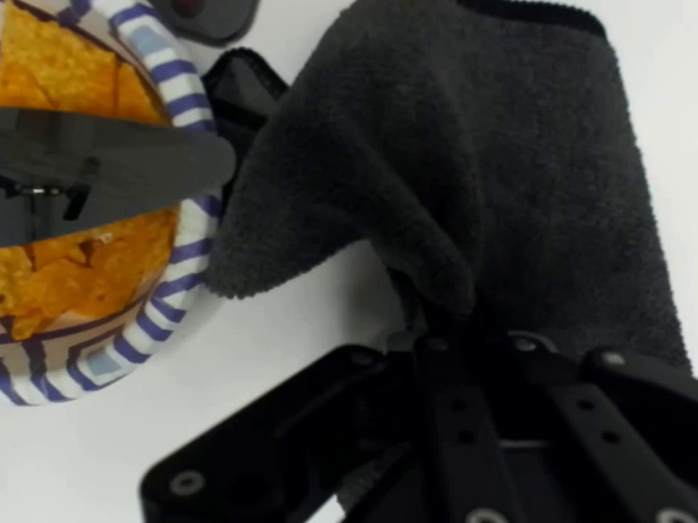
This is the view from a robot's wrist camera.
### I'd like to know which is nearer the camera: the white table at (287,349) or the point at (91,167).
the point at (91,167)

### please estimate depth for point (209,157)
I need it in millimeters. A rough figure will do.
around 157 mm

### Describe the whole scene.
A dark grey cloth lies folded and rumpled on a white surface, with a black gripper reaching in from the bottom. On the left is a bowl with a blue and white striped rim, holding orange chips. A grey arm-like part extends over the bowl from the left edge, and part of a dark object shows at the top.

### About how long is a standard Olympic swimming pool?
50 metres

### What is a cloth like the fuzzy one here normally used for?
Wiping or drying things

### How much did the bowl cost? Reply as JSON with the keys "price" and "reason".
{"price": null, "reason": "The photo doesn't show what the bowl cost."}

